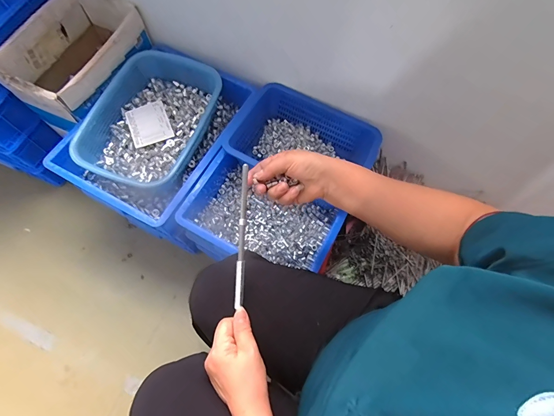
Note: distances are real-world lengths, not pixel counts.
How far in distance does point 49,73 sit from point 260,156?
58.3 cm

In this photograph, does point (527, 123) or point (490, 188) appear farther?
point (490, 188)

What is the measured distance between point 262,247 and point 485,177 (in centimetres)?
55.3

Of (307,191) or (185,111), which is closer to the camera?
(307,191)

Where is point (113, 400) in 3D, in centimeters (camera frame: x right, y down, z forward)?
(-41.7, 49.0, 77.8)

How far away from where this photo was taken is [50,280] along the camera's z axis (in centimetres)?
86.2

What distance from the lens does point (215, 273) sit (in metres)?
0.464

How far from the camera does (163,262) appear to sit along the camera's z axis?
89.7 centimetres

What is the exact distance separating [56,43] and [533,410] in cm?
104.5

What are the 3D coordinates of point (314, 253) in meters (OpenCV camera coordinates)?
(0.080, 0.097, 0.656)

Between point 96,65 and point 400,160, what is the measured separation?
754 mm

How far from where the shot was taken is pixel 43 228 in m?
0.920

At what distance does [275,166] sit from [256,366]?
0.868ft

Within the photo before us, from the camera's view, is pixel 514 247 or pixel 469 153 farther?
pixel 469 153

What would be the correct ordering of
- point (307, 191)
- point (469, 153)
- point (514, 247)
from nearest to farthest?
point (514, 247) → point (307, 191) → point (469, 153)

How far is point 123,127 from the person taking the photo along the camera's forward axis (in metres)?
0.730

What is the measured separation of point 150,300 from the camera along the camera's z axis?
0.866m

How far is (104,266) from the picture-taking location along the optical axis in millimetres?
885

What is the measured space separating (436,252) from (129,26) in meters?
0.811

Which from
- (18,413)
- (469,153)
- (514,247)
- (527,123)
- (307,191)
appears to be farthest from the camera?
(18,413)

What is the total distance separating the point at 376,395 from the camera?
0.221m

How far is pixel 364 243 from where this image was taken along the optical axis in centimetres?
79.2

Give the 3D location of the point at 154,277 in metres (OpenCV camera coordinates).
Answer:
(-0.355, 0.202, 0.885)
